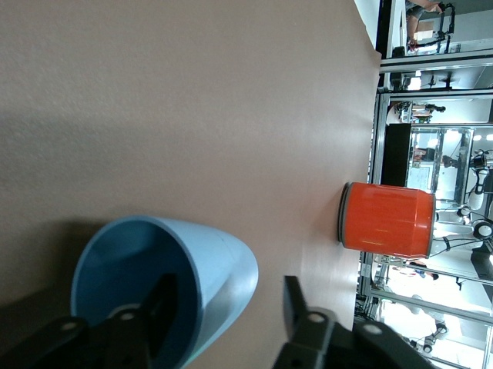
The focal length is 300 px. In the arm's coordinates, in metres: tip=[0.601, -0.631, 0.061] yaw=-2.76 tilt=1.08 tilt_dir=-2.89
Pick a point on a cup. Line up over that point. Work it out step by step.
Cup: pixel (224, 262)
Going straight down, the gripper lands at: (230, 300)
Error right in the image ≈ -0.002 m
Error up in the image ≈ 0.022 m
Image right, in the arm's axes = (cos(yaw), sin(yaw)) = (cos(-2.76), sin(-2.76)) = (-0.928, -0.372)
Image up, in the arm's axes = (-sin(yaw), cos(yaw)) = (0.372, -0.928)
Move = error right × image right + error up × image up = -0.002 × (-0.928, -0.372) + 0.022 × (0.372, -0.928) = (0.010, -0.020) m
Target = tip + move = (0.601, -0.631) + (0.010, -0.020) = (0.611, -0.651) m
Distance to move = √(0.010² + (-0.020)²) = 0.022 m
Lined up to begin with (within 0.02 m)? 0.022 ≥ 0.02, so no
